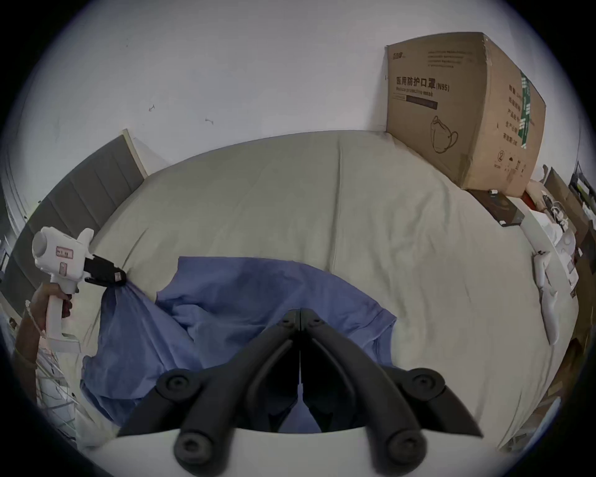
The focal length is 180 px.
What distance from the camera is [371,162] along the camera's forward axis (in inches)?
18.05

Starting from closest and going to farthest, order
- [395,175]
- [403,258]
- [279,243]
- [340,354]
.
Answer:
[340,354]
[403,258]
[279,243]
[395,175]

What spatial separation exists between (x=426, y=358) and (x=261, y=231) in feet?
1.01

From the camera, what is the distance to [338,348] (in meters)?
0.07

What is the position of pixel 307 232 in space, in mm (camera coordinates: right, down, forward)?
(16, -10, 289)

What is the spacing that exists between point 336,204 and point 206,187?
0.39 meters

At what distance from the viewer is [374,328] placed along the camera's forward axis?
0.17 m

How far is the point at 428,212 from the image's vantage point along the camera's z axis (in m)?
0.29

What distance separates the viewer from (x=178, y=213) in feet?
1.30

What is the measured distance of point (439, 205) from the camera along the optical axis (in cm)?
30.4

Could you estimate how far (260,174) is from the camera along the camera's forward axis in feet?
1.53

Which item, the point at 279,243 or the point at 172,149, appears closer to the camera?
the point at 279,243

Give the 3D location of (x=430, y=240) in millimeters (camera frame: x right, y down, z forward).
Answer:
(223, 3, 244)

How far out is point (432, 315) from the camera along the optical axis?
16.6 cm

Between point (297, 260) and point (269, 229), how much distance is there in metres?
0.09

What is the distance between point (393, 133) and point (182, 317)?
1021 millimetres

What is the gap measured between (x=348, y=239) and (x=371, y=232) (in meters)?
0.04

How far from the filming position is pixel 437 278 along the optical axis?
19.8cm

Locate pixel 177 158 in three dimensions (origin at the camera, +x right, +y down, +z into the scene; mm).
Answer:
(-727, -483, 828)

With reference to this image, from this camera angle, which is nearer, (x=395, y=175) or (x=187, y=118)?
(x=395, y=175)

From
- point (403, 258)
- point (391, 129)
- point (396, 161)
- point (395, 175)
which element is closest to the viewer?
point (403, 258)

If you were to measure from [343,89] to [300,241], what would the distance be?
826 millimetres

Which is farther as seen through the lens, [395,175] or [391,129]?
[391,129]
